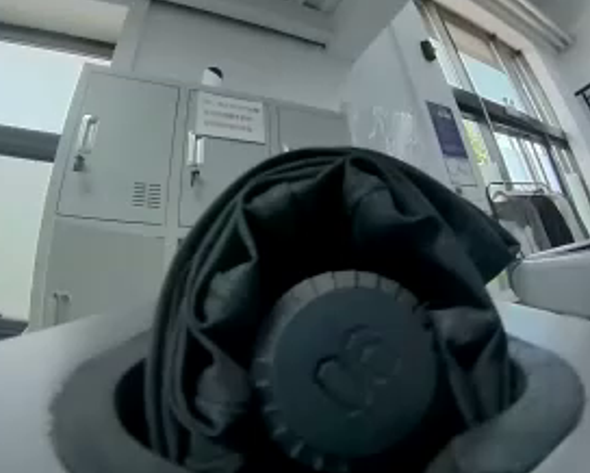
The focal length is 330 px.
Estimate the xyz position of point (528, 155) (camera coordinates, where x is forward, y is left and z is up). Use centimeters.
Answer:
(334.9, -283.1, 83.0)

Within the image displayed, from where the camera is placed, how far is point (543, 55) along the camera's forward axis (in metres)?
4.280

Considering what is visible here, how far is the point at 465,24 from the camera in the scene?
3699 mm

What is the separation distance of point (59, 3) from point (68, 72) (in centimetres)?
35.7

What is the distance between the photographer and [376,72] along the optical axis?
76.73 inches

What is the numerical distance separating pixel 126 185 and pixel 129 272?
213 millimetres

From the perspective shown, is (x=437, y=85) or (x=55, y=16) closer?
(x=55, y=16)

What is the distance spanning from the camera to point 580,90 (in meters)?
4.232

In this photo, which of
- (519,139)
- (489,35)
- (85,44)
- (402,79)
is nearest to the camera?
(85,44)

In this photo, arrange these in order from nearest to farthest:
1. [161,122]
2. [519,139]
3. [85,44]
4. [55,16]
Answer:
1. [161,122]
2. [55,16]
3. [85,44]
4. [519,139]

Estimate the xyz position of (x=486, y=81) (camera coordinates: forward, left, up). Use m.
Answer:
(3.331, -2.406, 1.800)

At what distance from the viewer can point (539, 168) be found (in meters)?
3.396

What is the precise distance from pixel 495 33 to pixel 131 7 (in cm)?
547.6

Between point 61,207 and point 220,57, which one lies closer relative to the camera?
point 61,207

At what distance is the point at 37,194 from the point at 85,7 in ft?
3.053

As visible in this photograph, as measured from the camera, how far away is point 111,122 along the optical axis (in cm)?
76.4

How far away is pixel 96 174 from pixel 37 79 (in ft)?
3.744

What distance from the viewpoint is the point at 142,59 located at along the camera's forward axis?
1.258 m

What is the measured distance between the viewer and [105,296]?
0.659m

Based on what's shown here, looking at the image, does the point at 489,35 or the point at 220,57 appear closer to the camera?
the point at 220,57

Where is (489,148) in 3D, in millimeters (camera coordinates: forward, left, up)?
(2874, -1947, 786)

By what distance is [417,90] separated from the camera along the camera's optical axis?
2.098m

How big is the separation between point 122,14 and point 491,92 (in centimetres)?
392.2
